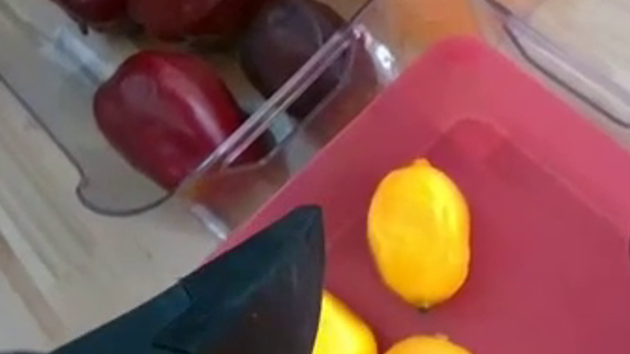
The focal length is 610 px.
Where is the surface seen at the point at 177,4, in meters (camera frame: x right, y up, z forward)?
(-0.074, 0.095, 0.347)

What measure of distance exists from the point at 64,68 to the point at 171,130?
0.530 ft

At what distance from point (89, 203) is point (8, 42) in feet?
0.50

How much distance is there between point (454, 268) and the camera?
273 mm

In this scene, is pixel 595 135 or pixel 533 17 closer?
pixel 595 135

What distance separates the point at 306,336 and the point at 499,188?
0.781ft

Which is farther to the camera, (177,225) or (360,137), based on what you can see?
(177,225)

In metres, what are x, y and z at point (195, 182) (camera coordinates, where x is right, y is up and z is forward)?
(-0.046, -0.002, 0.260)

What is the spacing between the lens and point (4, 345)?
1.251 ft

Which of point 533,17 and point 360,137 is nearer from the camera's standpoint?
point 360,137

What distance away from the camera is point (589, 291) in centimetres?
28.2

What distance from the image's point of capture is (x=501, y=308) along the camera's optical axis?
0.966 feet

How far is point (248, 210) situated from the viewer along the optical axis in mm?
358

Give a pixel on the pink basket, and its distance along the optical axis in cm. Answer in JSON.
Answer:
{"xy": [572, 220], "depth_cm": 29.5}

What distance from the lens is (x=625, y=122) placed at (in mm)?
224

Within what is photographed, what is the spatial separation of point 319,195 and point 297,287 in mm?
205

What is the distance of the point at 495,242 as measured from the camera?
1.001 ft

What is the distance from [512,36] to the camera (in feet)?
0.81
